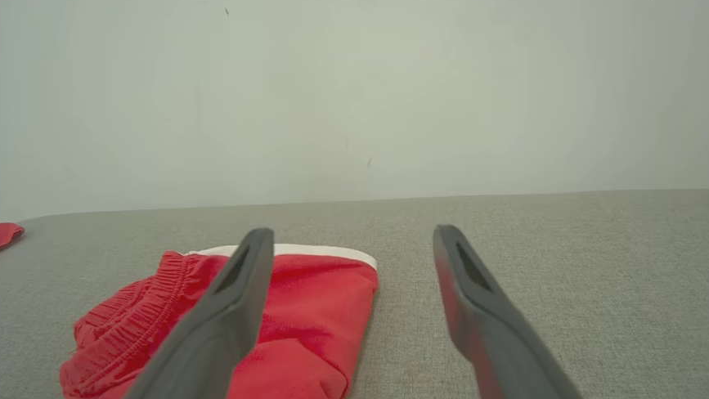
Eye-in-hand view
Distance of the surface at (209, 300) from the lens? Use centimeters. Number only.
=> 8.5
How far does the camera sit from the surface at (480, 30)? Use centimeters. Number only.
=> 55.2
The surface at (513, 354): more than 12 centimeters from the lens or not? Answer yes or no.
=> No.
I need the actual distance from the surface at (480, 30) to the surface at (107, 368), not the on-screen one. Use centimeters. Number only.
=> 56.2
